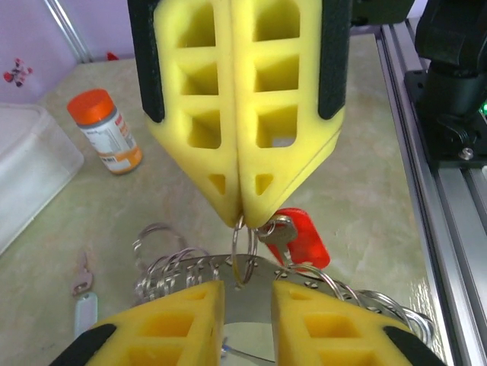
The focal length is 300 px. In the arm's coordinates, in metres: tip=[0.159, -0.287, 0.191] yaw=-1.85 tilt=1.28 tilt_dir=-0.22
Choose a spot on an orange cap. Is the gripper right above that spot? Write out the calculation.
Orange cap: at (92, 106)
Going straight down, the gripper lands at: (246, 276)
Error right in the image ≈ -0.202 m
Error up in the image ≈ 0.263 m
Image right, in the arm's axes = (cos(yaw), sin(yaw)) = (cos(-1.85), sin(-1.85)) = (-0.276, -0.961)
Image up, in the arm's axes = (-sin(yaw), cos(yaw)) = (0.961, -0.276)
Move = error right × image right + error up × image up = -0.202 × (-0.276, -0.961) + 0.263 × (0.961, -0.276) = (0.308, 0.122) m
Goal = tip + move = (0.159, -0.287) + (0.308, 0.122) = (0.467, -0.165) m
Length of the move = √(0.308² + 0.122²) = 0.331 m
Lined up (within 0.02 m)? 0.331 ≥ 0.02, so no
